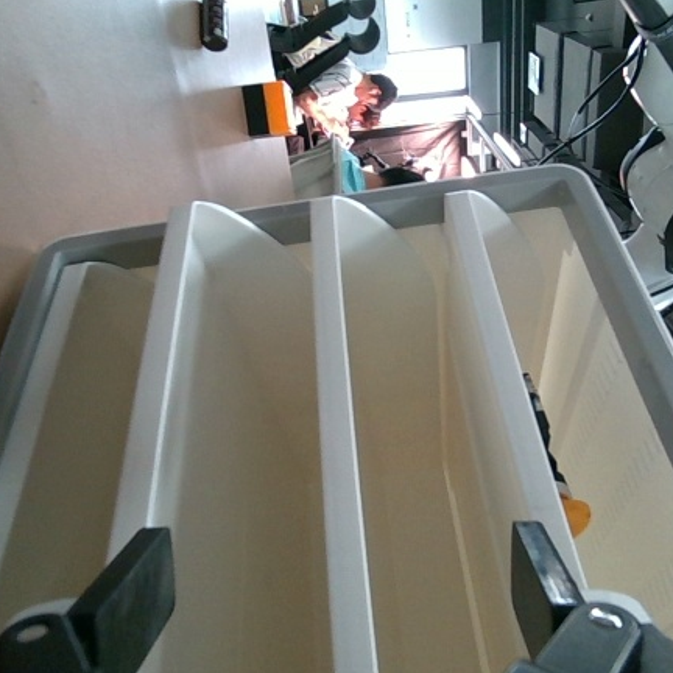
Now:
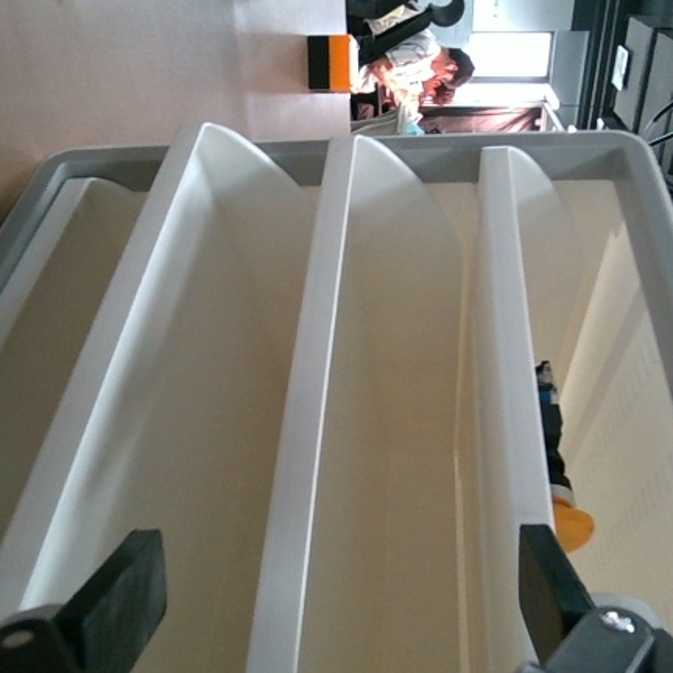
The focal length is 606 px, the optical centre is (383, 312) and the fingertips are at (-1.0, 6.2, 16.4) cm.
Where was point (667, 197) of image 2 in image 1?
[606, 213]
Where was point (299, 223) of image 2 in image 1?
[288, 280]
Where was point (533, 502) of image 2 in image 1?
[545, 499]
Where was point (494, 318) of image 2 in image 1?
[483, 345]
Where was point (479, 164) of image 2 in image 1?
[443, 208]
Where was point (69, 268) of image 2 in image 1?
[81, 350]
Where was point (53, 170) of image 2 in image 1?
[50, 260]
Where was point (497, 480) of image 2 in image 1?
[511, 485]
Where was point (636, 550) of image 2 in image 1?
[630, 529]
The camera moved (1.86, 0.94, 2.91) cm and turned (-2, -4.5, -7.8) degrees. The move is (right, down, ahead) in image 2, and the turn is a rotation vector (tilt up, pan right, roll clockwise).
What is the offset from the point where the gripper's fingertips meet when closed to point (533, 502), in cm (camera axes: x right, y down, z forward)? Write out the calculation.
Match in image 1: (545, 499)
Lens distortion: small
With the camera's turn undone = (545, 499) rotated by (2, 4.5, 7.8) degrees = (569, 504)
Disparity in x = 569 − 533 = 36 px
Pixels from centre = 569 − 383 = 186 px
Depth = (focal length × move right − pixels from centre × move ahead) ÷ disparity = (606 × 1.86 − 186 × 2.91) ÷ 36 = (1127.16 − 541.26) ÷ 36 = 585.9 ÷ 36 = 16.3 cm
Right of the camera = (x − centre x) × depth ÷ focal length = (533 − 383) × 16.3 ÷ 606 = 4.0 cm
Down from the camera = (y − centre y) × depth ÷ focal length = (502 − 312) × 16.3 ÷ 606 = 5.1 cm
From the fingertips = (right, down, depth) − fingertips = (4.0, 5.1, 16.3) − (-1.0, 6.2, 16.4) = (5.0, -1.1, -0.1) cm
Between the fingers? no
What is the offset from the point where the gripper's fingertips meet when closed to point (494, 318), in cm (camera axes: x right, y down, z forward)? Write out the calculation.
Match in image 1: (483, 345)
Lens distortion: small
With the camera's turn undone = (483, 345) rotated by (2, 4.5, 7.8) degrees = (528, 341)
Disparity in x = 528 − 494 = 34 px
Pixels from centre = 528 − 383 = 145 px
Depth = (focal length × move right − pixels from centre × move ahead) ÷ disparity = (606 × 1.86 − 145 × 2.91) ÷ 34 = (1127.16 − 421.95) ÷ 34 = 705.21 ÷ 34 = 20.7 cm
Right of the camera = (x − centre x) × depth ÷ focal length = (494 − 383) × 20.7 ÷ 606 = 3.8 cm
Down from the camera = (y − centre y) × depth ÷ focal length = (318 − 312) × 20.7 ÷ 606 = 0.2 cm
From the fingertips = (right, down, depth) − fingertips = (3.8, 0.2, 20.7) − (-1.0, 6.2, 16.4) = (4.8, -6.0, 4.3) cm
Between the fingers? no
